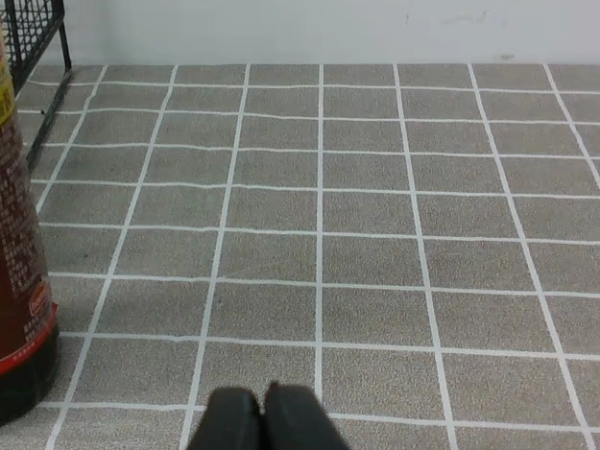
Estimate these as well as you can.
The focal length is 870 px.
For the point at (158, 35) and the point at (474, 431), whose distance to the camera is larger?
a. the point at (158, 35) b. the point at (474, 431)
a. the point at (158, 35)
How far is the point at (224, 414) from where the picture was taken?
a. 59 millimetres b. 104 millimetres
b. 104 millimetres
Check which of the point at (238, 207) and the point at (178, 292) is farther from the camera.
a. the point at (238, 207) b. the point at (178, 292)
a. the point at (238, 207)
